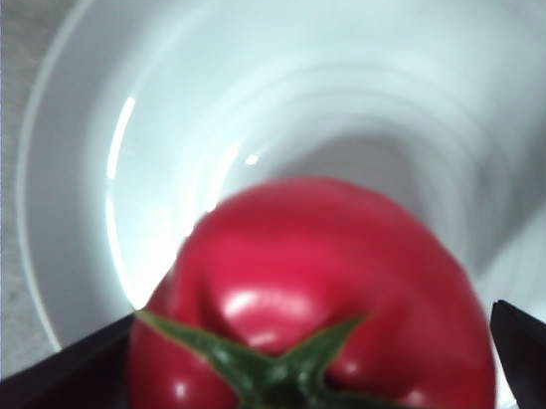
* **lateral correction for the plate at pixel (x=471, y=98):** 38 mm to the right
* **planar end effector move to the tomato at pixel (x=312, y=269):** 3 mm to the left; 36 mm up
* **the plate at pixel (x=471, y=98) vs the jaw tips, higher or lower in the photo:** higher
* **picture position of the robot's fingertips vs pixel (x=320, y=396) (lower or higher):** higher
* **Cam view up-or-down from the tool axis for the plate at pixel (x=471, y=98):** up
